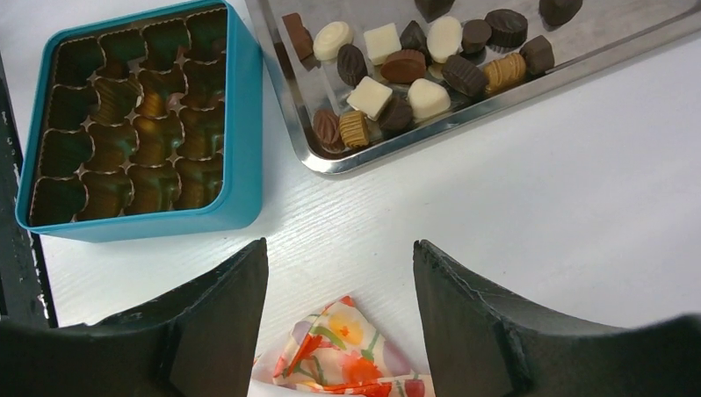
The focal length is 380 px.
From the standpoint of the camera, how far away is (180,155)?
0.288 metres

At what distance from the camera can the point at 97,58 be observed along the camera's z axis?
0.350 meters

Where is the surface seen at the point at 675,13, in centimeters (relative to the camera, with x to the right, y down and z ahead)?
(24.4, -13.9, 29.1)

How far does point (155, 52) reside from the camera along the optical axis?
13.16 inches

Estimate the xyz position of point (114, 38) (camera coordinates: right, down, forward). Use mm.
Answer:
(-210, -143, 333)

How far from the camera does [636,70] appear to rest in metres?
0.287

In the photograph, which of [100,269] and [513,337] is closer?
[513,337]

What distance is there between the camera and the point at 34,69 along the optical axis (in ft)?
1.345

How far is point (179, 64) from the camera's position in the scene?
1.010 ft

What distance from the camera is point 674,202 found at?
10.24 inches

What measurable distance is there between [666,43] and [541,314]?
1.043 feet

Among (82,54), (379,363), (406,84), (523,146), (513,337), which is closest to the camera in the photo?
(513,337)

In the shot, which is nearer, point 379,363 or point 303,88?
point 379,363

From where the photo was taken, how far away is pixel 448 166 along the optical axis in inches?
11.64

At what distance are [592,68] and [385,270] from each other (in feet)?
0.709

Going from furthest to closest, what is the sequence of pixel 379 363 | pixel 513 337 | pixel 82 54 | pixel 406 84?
pixel 82 54
pixel 406 84
pixel 379 363
pixel 513 337

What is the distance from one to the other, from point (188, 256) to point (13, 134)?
0.857ft

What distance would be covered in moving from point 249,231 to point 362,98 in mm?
142

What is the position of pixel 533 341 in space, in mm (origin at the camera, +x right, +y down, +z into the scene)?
(27, 21, 56)

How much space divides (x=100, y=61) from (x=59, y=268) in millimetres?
196

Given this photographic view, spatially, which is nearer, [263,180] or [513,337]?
[513,337]

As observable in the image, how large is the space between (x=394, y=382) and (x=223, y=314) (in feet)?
0.618

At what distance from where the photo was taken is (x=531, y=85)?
11.37 inches
